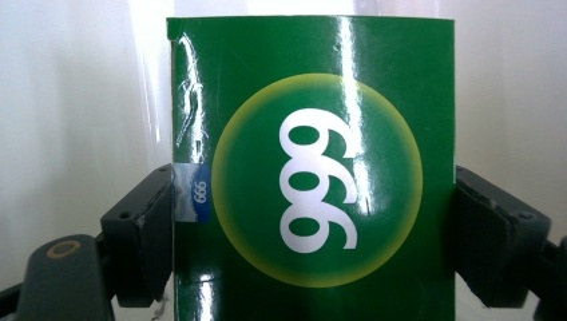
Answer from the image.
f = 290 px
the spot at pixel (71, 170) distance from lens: 17.3 cm
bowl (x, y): not in frame
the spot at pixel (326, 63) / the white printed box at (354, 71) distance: white printed box not visible
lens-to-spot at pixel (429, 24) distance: 7.6 cm
